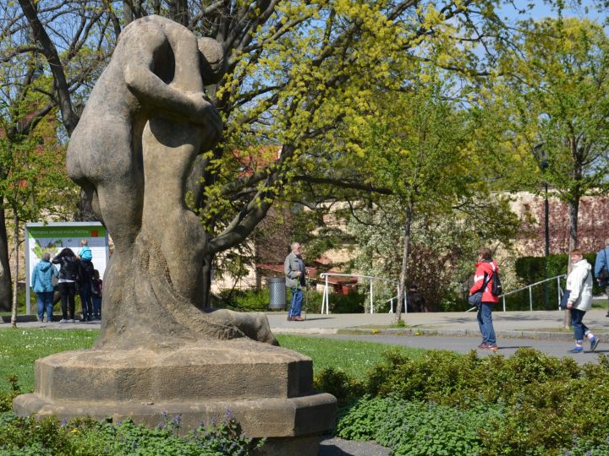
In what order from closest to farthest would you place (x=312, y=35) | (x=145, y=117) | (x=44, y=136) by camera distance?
(x=145, y=117)
(x=312, y=35)
(x=44, y=136)

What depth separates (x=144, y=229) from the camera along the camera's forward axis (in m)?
6.77

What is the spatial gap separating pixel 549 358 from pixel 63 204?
84.9ft

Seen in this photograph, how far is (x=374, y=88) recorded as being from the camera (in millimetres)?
23116

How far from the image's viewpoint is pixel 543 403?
7922 millimetres

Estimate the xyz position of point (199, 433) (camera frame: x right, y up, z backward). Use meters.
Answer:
(-0.61, -1.20, -5.84)

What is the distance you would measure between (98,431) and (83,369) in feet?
1.79

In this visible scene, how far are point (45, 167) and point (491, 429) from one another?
19.0 meters

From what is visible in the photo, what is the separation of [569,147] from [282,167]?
6.14 metres

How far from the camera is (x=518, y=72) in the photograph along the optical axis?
23.8 m

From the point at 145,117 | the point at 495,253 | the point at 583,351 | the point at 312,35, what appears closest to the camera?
the point at 145,117

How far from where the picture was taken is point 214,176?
24.1 meters

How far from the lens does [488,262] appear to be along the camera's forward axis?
641 inches

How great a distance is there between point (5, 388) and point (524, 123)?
14.0m

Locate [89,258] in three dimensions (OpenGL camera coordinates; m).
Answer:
(-4.74, -0.68, -21.99)

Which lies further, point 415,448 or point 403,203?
point 403,203

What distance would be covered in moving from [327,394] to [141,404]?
1.30m

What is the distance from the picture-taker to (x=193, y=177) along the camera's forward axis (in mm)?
23063

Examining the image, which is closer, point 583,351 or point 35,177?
point 583,351

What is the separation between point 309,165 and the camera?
74.0 feet

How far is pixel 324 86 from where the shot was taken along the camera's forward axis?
71.5ft

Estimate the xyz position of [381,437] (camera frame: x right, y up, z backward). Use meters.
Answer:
(0.58, -1.56, -7.52)

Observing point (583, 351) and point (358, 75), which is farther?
point (358, 75)
